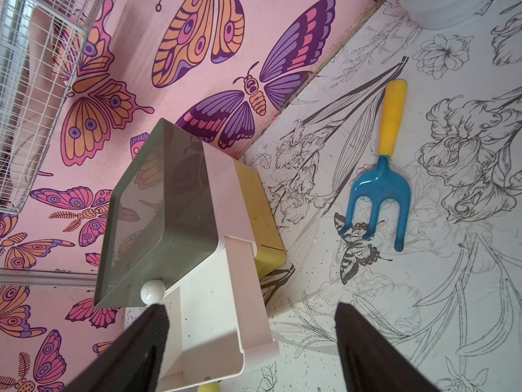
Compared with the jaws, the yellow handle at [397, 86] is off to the right.
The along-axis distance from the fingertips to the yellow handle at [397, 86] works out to twenty-six centimetres.
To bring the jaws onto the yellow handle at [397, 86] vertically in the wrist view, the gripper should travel seven centimetres up.
